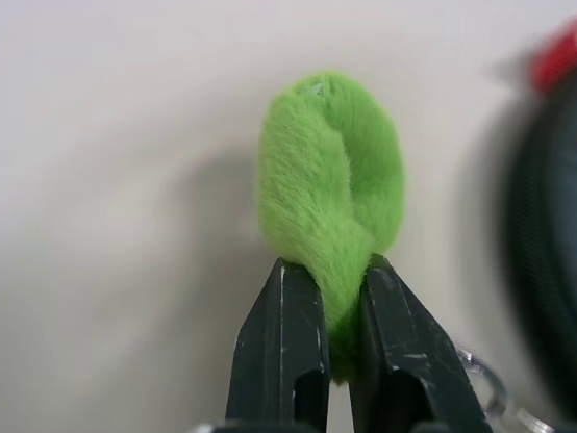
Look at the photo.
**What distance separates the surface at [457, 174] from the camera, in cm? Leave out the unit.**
13.5

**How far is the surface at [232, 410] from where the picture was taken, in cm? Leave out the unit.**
5.8

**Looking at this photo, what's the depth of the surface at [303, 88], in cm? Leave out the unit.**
8.7

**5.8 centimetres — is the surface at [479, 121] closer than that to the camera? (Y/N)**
N.

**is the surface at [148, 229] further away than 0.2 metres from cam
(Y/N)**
N.

